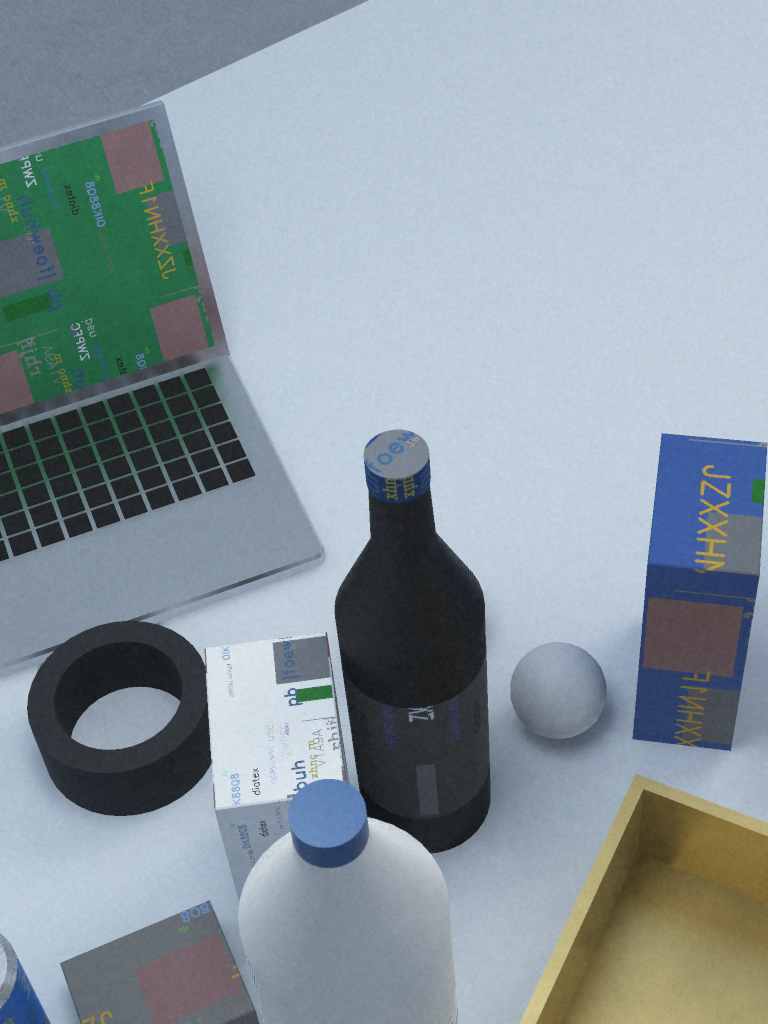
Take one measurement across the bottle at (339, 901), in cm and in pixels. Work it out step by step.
True size ≈ 8.6 cm
Edges: (240, 901), (448, 901)
Size in the image = 448 − 240 = 208 px
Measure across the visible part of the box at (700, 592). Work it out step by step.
True size ≈ 5.7 cm
Edges: (645, 587), (755, 597)
Size in the image = √((755 − 645)² + (597 − 587)²) = 110 px
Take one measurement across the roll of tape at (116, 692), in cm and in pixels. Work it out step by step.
True size ≈ 11.6 cm
Edges: (112, 622), (124, 815)
Size in the image = √((124 − 112)² + (815 − 622)²) = 193 px
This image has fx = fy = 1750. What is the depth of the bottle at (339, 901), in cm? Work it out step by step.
Depth = focal length × true size / size in the image = 1750 × 8.6 / 208 = 72.4 cm
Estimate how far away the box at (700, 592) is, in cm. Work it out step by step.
Depth = focal length × true size / size in the image = 1750 × 5.7 / 110 = 90.7 cm
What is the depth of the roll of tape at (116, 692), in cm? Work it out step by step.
Depth = focal length × true size / size in the image = 1750 × 11.6 / 193 = 105.2 cm
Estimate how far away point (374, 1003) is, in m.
0.700
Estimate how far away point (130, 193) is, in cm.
118.3
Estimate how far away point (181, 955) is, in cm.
94.1
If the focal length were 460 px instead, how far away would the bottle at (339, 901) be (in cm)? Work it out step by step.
Depth = focal length × true size / size in the image = 460 × 8.6 / 208 = 19.0 cm
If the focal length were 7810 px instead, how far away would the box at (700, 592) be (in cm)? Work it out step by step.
Depth = focal length × true size / size in the image = 7810 × 5.7 / 110 = 404.7 cm
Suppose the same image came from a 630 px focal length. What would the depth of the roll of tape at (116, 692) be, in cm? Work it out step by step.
Depth = focal length × true size / size in the image = 630 × 11.6 / 193 = 37.9 cm
